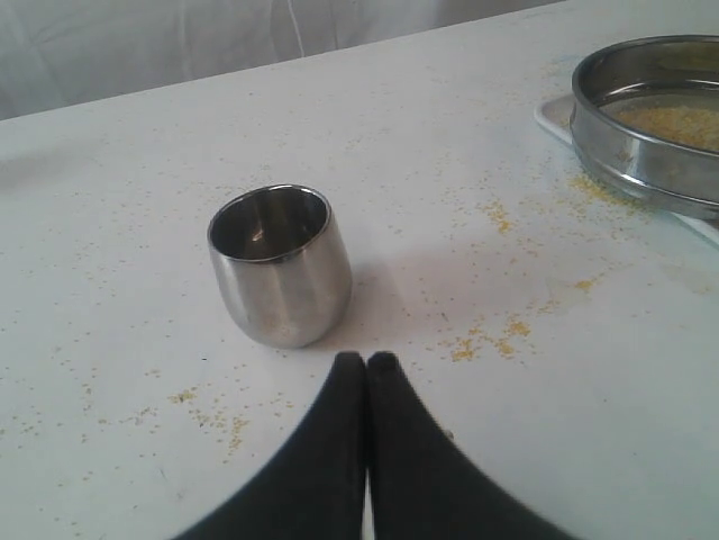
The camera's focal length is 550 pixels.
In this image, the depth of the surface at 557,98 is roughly 51.3 cm.
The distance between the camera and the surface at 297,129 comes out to 53.4 cm.
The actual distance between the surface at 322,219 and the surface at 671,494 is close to 20.2 cm.
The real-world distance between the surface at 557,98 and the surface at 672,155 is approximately 20.2 cm.
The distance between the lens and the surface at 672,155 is 32.9 cm.
